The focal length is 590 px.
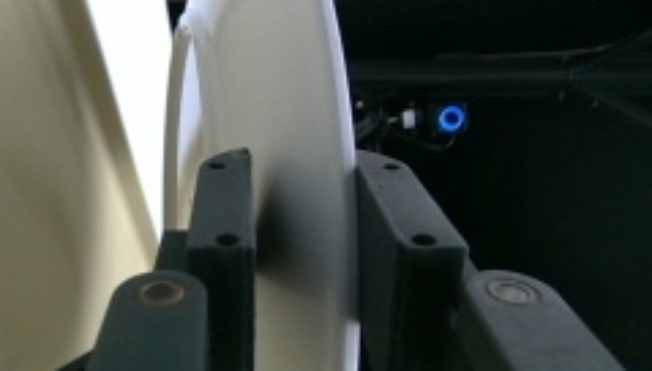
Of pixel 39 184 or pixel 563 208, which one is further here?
pixel 563 208

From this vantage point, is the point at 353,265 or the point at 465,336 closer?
the point at 465,336

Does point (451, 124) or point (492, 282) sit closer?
point (492, 282)

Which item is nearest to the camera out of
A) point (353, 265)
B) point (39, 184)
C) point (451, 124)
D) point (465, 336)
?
point (465, 336)

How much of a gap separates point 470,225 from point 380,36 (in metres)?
0.49

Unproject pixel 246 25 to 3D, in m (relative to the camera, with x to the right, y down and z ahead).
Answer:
(-0.022, -0.045, 0.163)

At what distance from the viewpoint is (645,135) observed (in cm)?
153.7

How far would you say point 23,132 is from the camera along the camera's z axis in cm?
20.3

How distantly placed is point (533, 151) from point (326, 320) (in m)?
1.50

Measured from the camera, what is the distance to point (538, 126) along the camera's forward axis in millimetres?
1512

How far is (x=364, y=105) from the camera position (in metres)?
1.43

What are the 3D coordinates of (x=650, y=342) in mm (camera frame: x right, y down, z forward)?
(747, 363, 1493)

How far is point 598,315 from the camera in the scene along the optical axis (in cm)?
148.2

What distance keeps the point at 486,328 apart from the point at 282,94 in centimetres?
7.5

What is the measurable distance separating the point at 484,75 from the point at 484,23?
121 mm

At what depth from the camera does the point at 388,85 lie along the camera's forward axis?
1.44m

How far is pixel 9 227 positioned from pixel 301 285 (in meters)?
0.14

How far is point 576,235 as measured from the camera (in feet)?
4.91

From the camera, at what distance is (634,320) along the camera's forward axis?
4.899 feet

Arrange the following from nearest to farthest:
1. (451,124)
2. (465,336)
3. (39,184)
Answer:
(465,336) → (39,184) → (451,124)

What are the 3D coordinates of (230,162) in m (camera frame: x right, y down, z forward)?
(-0.020, -0.005, 0.119)

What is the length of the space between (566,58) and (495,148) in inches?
10.77

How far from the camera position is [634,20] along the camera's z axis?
4.761ft
